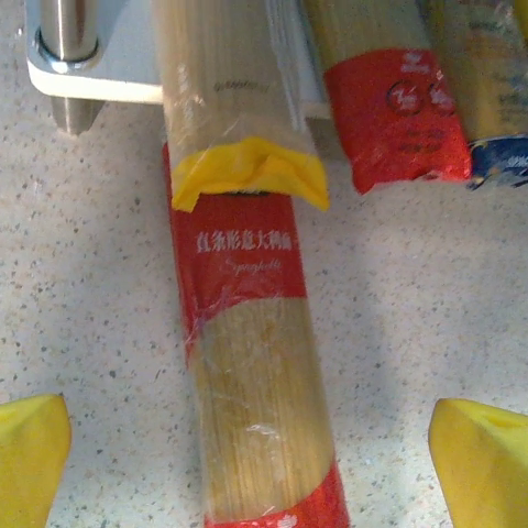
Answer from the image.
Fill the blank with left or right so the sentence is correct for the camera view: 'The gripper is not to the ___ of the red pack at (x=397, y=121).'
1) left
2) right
2
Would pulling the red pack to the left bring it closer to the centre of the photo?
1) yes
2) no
1
